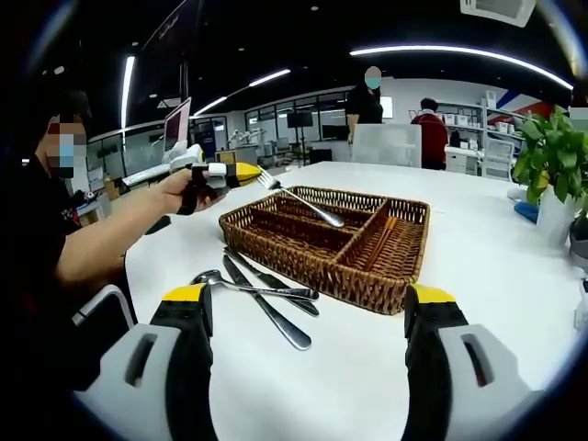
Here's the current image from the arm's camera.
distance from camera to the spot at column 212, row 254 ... 33 centimetres
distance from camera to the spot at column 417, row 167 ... 100 centimetres
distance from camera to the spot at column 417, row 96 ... 353 centimetres
